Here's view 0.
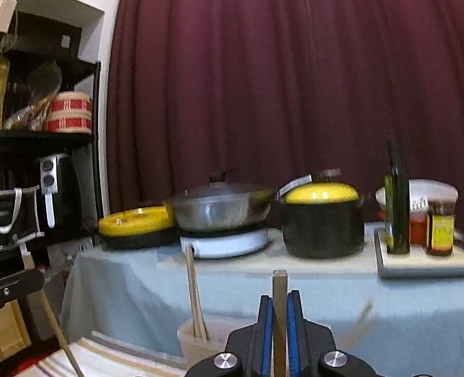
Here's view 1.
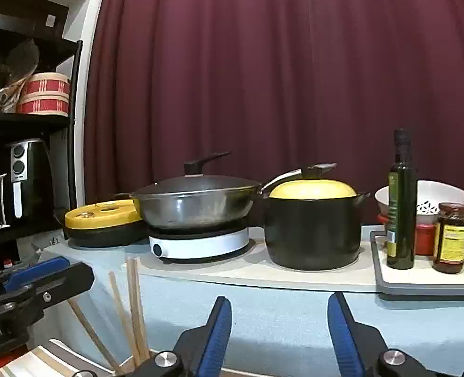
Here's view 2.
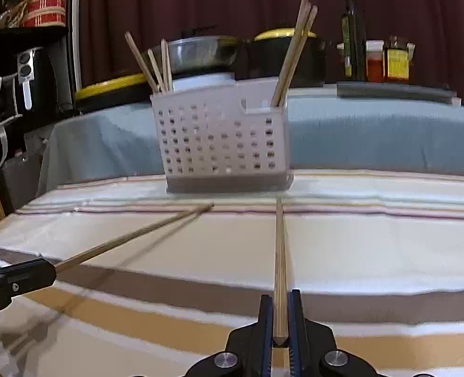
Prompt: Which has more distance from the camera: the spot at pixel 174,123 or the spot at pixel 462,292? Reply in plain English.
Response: The spot at pixel 174,123.

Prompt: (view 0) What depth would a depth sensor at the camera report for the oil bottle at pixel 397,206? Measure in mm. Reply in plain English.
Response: That's 552 millimeters.

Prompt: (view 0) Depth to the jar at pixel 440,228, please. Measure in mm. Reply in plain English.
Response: It's roughly 488 millimeters from the lens.

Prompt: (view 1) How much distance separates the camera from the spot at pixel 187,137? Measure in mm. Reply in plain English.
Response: Looks like 1066 millimeters.

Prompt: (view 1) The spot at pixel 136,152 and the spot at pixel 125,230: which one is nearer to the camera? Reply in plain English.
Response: The spot at pixel 125,230 sits closer.

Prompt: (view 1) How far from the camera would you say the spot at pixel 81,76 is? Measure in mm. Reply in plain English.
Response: Estimated at 1115 millimeters.

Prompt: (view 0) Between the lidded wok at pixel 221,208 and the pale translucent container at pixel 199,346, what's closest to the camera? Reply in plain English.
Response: The pale translucent container, I think.

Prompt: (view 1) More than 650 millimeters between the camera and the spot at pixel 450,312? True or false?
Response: False

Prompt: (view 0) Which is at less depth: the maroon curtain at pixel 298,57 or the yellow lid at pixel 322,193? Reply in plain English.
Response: The yellow lid sits closer.

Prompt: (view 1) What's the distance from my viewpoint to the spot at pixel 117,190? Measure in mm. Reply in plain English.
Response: The camera is 1191 millimeters from the spot at pixel 117,190.

